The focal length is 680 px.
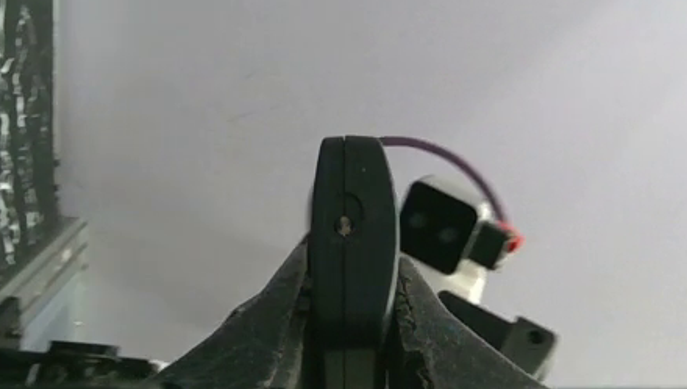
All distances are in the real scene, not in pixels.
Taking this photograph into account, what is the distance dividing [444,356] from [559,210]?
2.539ft

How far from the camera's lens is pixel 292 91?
777 mm

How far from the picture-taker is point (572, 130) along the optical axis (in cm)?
78.5

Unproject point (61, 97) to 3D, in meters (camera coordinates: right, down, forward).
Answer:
(-0.324, -0.112, 0.783)

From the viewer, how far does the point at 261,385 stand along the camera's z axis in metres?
0.077

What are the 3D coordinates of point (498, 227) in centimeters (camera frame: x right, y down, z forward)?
(8.3, 1.7, 35.6)

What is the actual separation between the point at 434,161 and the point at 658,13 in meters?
0.300

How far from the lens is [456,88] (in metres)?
0.772

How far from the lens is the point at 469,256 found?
35.8 centimetres

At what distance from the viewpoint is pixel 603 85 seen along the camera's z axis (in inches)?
30.18

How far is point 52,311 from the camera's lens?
0.768 m

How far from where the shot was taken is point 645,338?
0.877 m

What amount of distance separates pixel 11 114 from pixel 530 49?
0.538 meters

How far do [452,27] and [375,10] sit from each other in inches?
3.46

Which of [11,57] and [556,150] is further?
[556,150]

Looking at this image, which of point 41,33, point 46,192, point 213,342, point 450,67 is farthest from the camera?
point 450,67

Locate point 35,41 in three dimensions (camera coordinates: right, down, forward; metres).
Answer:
(-0.294, -0.146, 0.648)

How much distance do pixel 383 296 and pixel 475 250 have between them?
0.867 ft

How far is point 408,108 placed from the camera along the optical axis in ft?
2.562

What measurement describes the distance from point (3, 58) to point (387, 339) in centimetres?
58.6

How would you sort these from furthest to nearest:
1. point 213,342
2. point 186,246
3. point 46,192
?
point 186,246, point 46,192, point 213,342

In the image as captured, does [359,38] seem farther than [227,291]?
No
